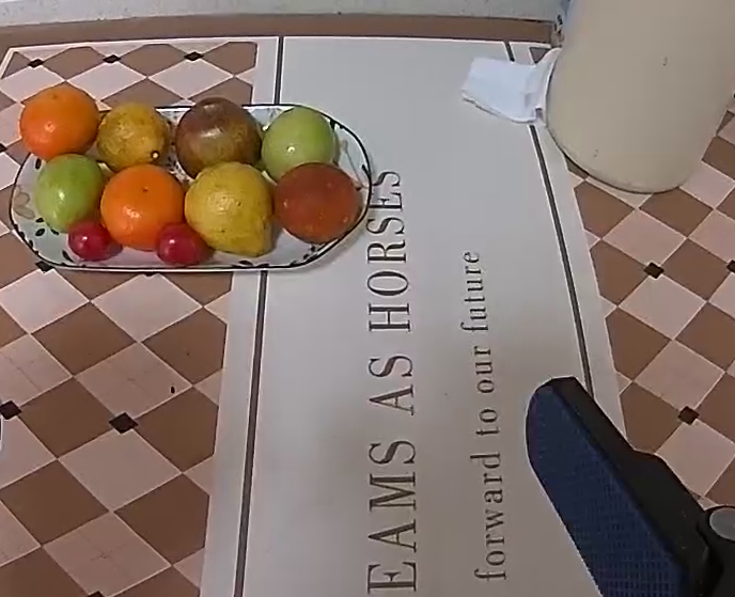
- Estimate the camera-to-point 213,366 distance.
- 0.431 m
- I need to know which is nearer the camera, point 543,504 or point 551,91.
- point 543,504
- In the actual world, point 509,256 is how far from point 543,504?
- 0.187 m
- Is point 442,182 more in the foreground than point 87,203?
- no
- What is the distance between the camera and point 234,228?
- 0.427 m
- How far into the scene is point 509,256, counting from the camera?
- 0.491 m
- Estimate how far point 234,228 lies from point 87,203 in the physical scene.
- 0.114 m
